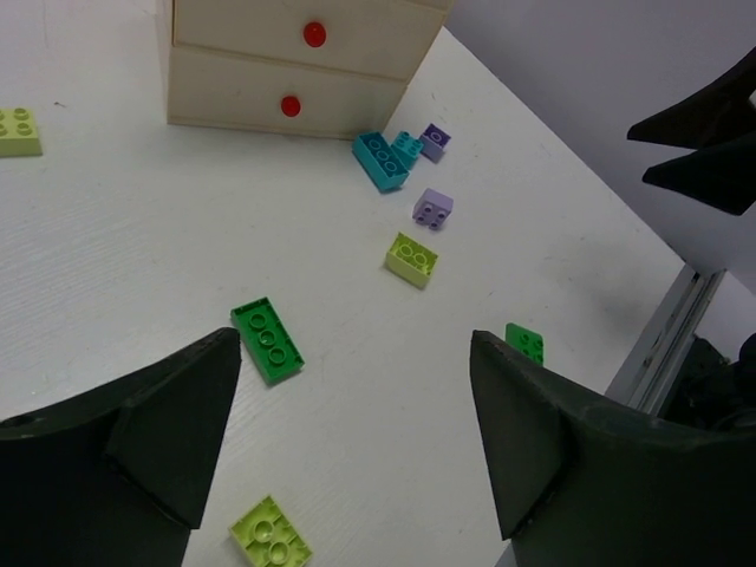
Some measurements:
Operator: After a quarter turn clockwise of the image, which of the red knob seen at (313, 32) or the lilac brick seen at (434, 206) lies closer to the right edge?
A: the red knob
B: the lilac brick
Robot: A
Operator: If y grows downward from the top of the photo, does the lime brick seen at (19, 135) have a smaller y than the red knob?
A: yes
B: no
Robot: B
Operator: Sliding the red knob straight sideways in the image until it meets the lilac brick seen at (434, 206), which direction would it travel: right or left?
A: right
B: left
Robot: A
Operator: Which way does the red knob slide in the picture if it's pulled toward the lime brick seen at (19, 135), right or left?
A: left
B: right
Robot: A
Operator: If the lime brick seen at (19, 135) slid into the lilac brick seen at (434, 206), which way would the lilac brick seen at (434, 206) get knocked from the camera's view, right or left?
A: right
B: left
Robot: A
